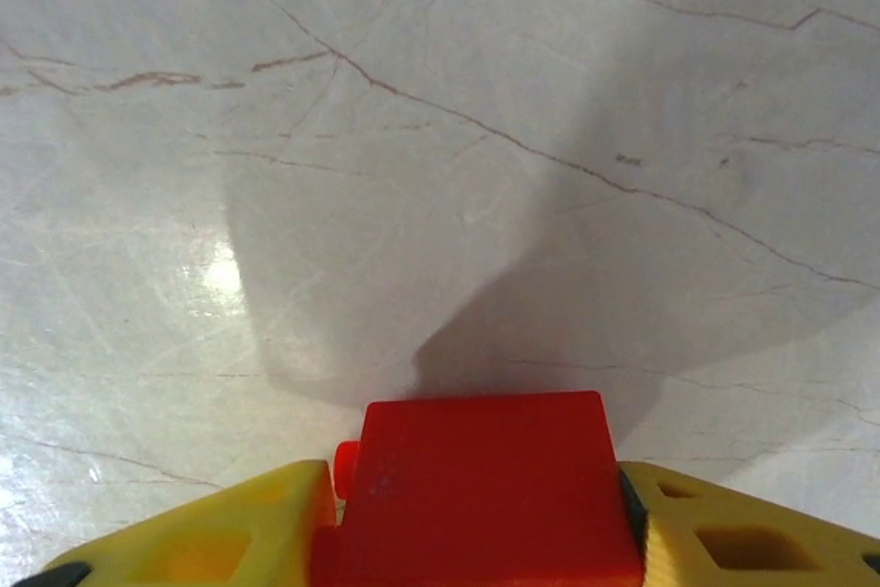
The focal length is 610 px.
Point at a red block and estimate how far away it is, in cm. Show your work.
Location: (486, 527)
Edges: (344, 514), (624, 514)
Size in pixels = 624 - 344 = 280 px
Actual size ~ 3.9 cm
Depth = focal length * actual size / size in pixels = 610 * 3.9 / 280 = 8.5 cm
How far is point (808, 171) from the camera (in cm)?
8.9
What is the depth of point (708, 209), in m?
0.091
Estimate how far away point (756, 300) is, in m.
0.100
